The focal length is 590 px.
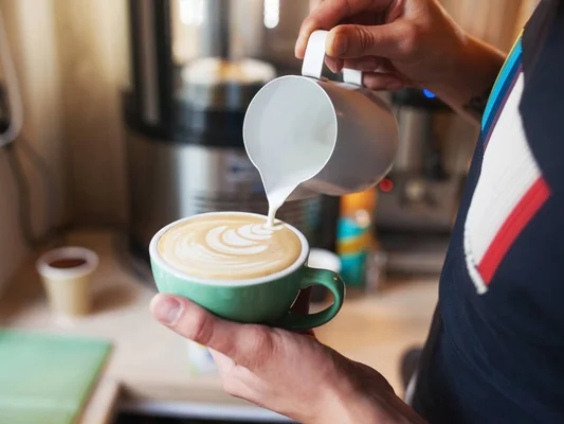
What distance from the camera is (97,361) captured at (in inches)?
34.6

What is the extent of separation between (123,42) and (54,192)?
35 cm

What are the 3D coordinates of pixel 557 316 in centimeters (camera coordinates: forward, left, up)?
(40, -18, -7)

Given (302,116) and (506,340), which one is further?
(302,116)

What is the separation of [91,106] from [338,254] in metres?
0.61

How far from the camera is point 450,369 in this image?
1.65 ft

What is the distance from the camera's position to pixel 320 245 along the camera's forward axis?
1040mm

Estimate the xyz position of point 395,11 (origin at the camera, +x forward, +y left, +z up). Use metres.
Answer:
(0.61, -0.12, 0.21)

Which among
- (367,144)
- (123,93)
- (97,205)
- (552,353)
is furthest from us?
(97,205)

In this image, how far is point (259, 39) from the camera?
3.71 feet

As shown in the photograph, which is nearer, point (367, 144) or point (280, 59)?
point (367, 144)

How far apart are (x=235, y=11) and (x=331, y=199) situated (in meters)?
0.39

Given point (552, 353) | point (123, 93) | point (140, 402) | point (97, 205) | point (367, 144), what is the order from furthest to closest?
point (97, 205) > point (123, 93) > point (140, 402) > point (367, 144) > point (552, 353)

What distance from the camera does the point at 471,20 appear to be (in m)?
1.02

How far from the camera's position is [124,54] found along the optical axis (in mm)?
1147

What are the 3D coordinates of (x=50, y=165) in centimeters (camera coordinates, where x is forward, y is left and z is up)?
(122, 48, 10)

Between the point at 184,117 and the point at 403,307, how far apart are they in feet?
1.67

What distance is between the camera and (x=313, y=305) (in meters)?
1.02

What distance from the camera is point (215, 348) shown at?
1.50 ft

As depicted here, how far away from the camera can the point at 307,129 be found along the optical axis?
62 cm

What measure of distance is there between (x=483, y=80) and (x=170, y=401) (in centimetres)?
63

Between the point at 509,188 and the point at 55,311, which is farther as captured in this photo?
the point at 55,311

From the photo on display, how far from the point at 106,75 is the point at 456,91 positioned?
0.81 metres
